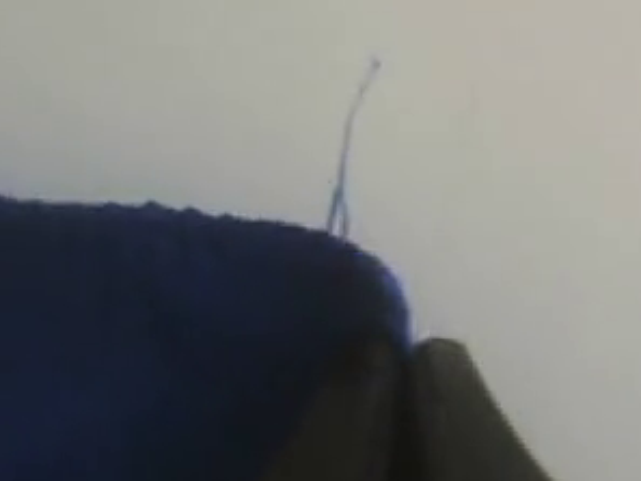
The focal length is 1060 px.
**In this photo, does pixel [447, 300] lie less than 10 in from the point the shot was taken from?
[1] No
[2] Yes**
2

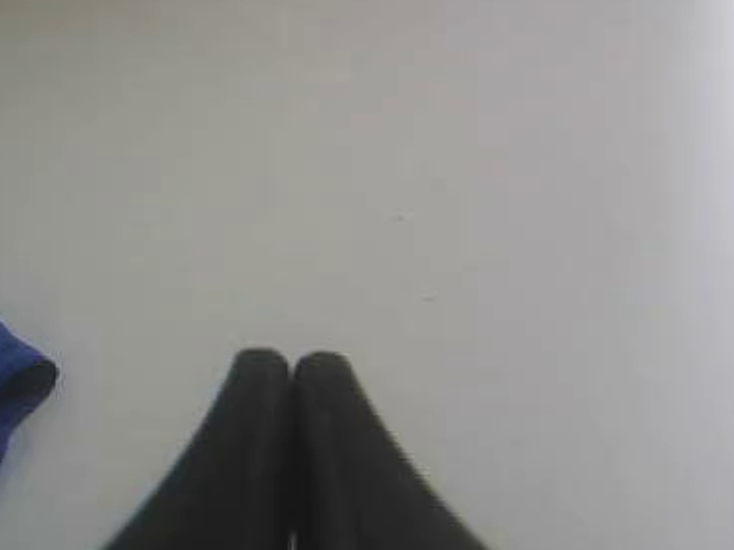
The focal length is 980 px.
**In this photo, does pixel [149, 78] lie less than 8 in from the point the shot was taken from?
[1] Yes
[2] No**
2

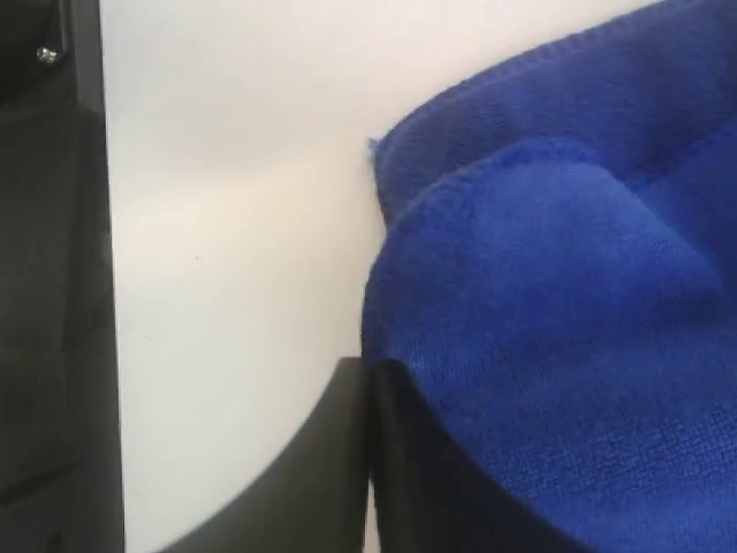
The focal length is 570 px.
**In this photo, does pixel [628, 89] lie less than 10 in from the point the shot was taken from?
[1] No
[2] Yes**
2

